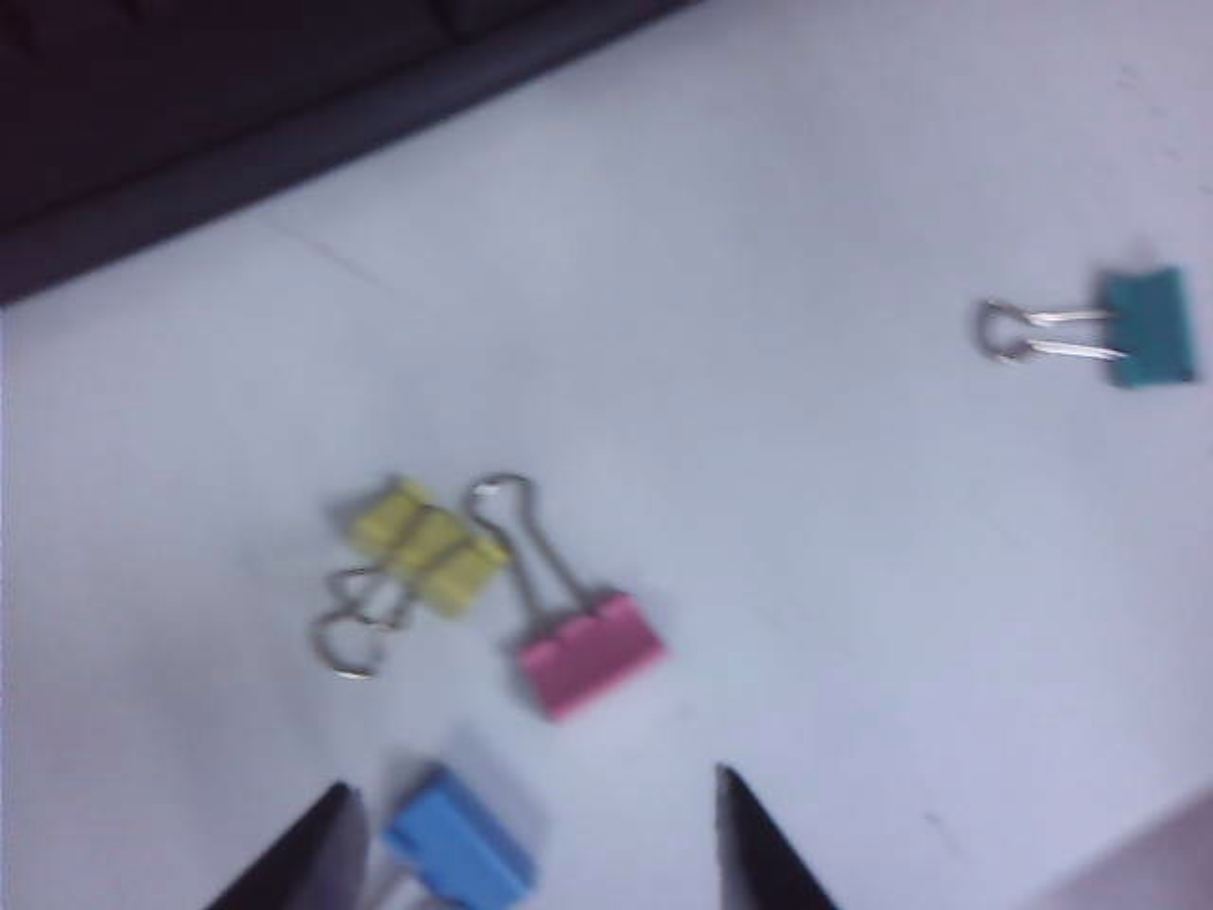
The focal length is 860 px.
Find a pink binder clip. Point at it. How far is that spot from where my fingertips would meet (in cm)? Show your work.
Where the fingertips would meet: at (538, 802), depth ≈ 9.5 cm
Pink binder clip: at (575, 658), depth ≈ 16.2 cm
Ahead = object depth - fingertip depth = 16.2 - 9.5 = 6.7 cm
Right of the fingertips ≈ 0.0 cm
Down from the fingertips ≈ 0.0 cm
Straight-line distance = sqrt(ahead^2 + right^2 + down^2) = sqrt(6.7^2 + 0.0^2 + 0.0^2) = 6.7 cm
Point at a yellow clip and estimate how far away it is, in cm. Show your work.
Location: (398, 541)
Opposite edges: (376, 507), (481, 588)
Size in pixels = sqrt((481 - 376)^2 + (588 - 507)^2) = 133 px
Actual size ≈ 2.5 cm
Depth = focal length * actual size / size in pixels = 860 * 2.5 / 133 = 16.2 cm
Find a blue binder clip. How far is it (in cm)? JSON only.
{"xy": [1147, 351], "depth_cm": 19.7}
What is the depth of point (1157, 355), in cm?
19.6
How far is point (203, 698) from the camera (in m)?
0.15
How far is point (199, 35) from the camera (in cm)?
15.3
